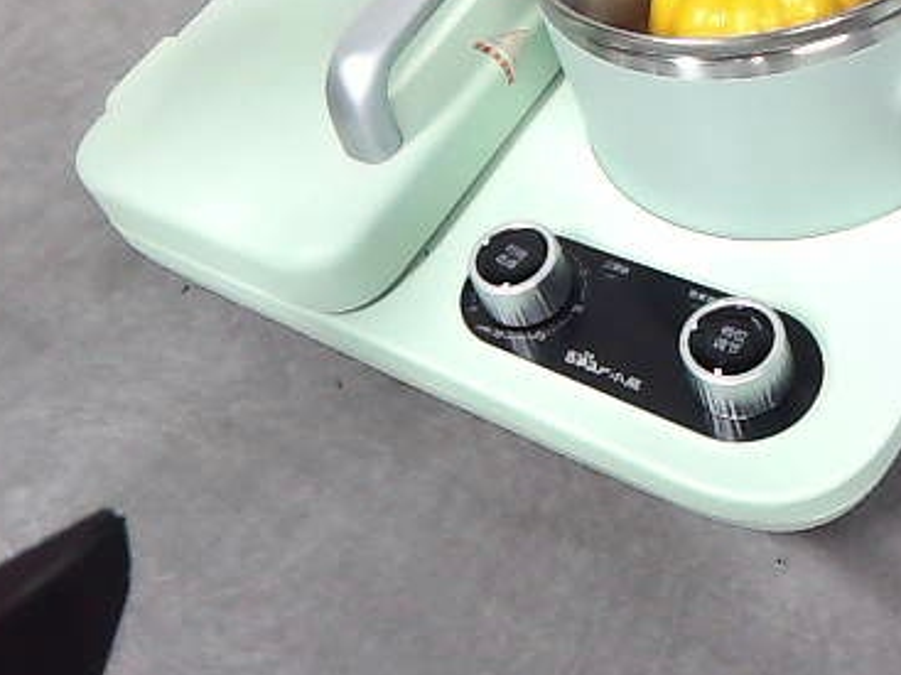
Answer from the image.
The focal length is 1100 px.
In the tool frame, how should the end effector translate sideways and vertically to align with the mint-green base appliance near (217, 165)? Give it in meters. To center the mint-green base appliance near (217, 165) on the tool axis, the gripper moves 0.126 meters to the left and 0.044 meters down.
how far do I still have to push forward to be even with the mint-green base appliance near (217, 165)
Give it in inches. The mint-green base appliance near (217, 165) is 12.6 inches ahead.
